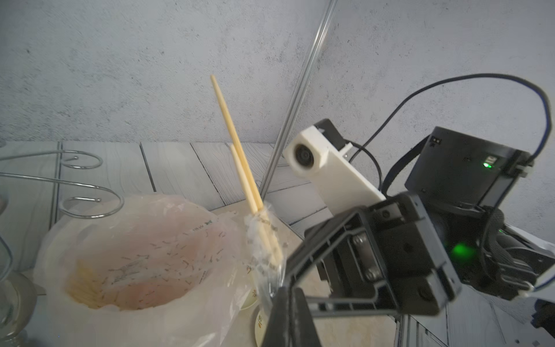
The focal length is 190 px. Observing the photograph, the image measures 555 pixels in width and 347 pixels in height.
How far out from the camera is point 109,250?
0.27m

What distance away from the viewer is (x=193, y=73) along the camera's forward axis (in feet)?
1.43

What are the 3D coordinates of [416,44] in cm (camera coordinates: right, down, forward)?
(36.9, -36.5, 54.1)

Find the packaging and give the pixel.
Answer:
(263,237)

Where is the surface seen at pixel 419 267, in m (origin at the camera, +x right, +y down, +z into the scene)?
(0.079, 0.046, 0.113)

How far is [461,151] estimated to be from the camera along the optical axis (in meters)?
0.15

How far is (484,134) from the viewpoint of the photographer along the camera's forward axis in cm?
49.7

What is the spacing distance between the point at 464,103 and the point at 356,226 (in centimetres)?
61.4

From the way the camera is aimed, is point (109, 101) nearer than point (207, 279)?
No

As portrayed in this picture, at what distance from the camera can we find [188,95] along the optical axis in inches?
17.92

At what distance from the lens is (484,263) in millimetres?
168

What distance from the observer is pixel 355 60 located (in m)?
0.63

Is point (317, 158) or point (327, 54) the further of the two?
point (327, 54)

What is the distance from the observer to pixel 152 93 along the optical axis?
40.0 cm

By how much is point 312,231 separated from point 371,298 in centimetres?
5.4

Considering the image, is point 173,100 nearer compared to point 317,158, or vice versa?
point 317,158

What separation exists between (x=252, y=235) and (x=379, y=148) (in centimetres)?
64.3

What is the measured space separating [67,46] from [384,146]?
0.74 m
